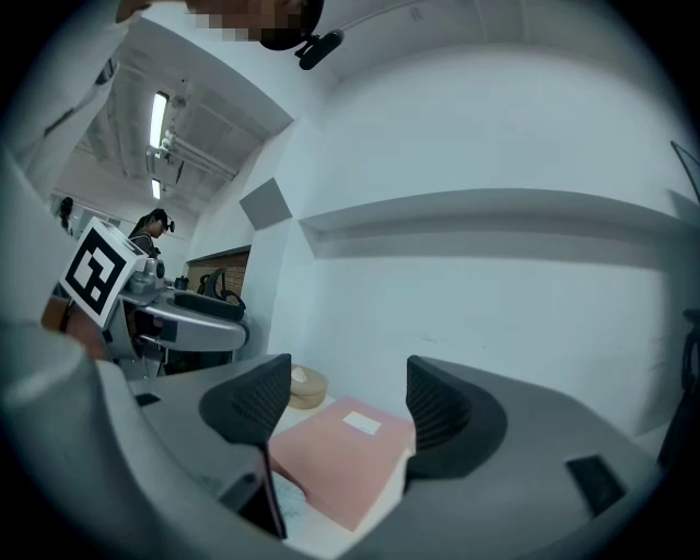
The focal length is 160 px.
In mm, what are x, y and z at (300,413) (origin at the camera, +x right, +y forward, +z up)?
(-153, 424, -429)

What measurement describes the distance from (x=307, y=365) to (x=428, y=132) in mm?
1135

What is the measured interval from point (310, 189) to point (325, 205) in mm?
185

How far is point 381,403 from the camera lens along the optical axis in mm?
530

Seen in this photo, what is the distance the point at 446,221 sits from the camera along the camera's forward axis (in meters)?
0.537

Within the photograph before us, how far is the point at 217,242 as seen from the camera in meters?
1.666

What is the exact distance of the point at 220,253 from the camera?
1.539 meters

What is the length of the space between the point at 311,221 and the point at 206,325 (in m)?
0.702

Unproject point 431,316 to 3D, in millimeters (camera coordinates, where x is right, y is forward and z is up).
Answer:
(280, 514, -128)

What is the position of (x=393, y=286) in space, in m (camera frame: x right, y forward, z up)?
(0.168, 0.606, -0.027)

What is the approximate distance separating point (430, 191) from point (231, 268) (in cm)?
187.5

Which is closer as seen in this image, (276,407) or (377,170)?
(276,407)

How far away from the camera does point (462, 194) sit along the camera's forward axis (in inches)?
15.47

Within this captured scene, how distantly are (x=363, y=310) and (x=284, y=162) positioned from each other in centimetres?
76.8

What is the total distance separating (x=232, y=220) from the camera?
4.882ft

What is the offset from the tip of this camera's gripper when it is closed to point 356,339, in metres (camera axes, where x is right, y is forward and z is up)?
(0.037, 0.535, -0.193)

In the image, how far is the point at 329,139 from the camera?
0.779 m

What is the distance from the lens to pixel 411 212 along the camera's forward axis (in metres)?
0.546

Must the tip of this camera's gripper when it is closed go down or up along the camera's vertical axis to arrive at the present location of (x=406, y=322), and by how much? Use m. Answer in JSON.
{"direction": "down", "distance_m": 0.100}

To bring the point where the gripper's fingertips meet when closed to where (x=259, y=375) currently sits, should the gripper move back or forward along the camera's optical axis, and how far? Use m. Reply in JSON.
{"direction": "back", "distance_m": 0.048}

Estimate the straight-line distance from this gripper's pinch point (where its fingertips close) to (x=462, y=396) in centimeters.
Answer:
7.9

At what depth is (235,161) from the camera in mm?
2144

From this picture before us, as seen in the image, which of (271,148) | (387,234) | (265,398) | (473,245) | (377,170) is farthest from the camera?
(271,148)

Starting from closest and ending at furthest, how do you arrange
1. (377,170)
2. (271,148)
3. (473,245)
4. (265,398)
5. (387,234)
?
1. (265,398)
2. (473,245)
3. (377,170)
4. (387,234)
5. (271,148)

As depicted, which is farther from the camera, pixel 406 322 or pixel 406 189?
pixel 406 322

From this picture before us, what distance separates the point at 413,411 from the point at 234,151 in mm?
3410

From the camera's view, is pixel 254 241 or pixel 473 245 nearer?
pixel 473 245
